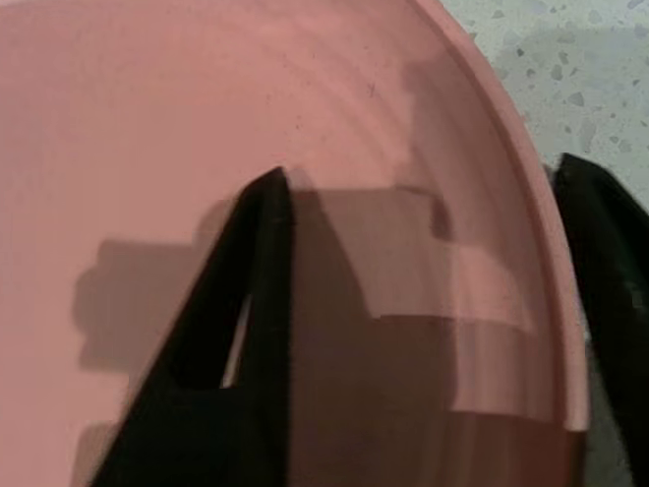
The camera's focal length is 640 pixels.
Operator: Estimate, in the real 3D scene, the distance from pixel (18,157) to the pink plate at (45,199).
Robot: approximately 1.3 centimetres
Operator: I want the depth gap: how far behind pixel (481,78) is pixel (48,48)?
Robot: approximately 4.7 centimetres
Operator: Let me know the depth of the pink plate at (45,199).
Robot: approximately 15.3 centimetres
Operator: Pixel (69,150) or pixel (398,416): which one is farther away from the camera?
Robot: pixel (69,150)
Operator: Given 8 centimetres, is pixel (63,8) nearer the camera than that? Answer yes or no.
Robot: no
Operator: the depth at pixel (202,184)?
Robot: approximately 14.7 centimetres
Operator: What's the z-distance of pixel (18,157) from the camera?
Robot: approximately 15.6 centimetres
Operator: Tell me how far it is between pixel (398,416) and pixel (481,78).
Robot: approximately 6.5 centimetres
